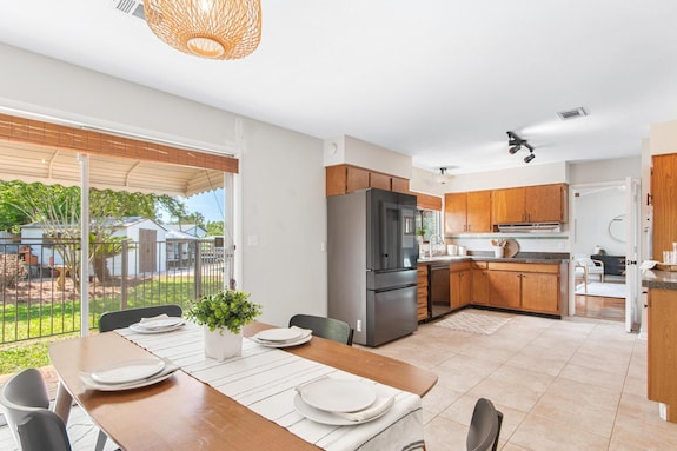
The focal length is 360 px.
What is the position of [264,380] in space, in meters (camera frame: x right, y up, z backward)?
(-0.25, -0.53, -1.21)

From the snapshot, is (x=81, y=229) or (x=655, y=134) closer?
(x=81, y=229)

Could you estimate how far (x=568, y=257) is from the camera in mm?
5465

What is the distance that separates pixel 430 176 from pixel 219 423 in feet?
19.2

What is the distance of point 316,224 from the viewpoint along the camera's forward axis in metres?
4.22

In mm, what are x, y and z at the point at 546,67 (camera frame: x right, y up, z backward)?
(1482, 1119, -2521)

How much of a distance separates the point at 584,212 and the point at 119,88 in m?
11.0

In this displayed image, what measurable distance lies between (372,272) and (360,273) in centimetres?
14

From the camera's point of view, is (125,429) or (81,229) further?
(81,229)

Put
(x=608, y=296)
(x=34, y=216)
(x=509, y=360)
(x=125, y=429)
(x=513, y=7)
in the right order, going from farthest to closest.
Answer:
(x=608, y=296)
(x=509, y=360)
(x=34, y=216)
(x=513, y=7)
(x=125, y=429)

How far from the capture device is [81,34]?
7.16ft

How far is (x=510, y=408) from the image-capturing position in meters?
2.46

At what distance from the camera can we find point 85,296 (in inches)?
105

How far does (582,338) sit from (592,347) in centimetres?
38

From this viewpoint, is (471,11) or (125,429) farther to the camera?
(471,11)

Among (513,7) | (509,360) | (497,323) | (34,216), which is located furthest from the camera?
(497,323)

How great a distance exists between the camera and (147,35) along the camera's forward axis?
2180 mm

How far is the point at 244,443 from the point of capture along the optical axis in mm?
848

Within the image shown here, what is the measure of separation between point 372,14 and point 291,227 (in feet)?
7.83

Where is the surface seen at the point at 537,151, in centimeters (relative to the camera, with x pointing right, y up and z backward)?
(271, 101, -481)

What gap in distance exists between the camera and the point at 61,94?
249 cm

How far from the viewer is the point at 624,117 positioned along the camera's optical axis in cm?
347

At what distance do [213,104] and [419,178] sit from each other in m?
3.77
